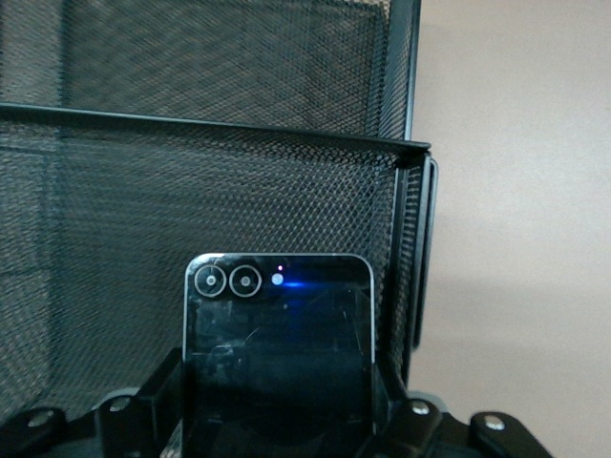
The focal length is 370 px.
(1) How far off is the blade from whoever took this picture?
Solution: Not in this picture.
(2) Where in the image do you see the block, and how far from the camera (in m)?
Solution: No block visible.
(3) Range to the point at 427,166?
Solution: Roughly 0.143 m.
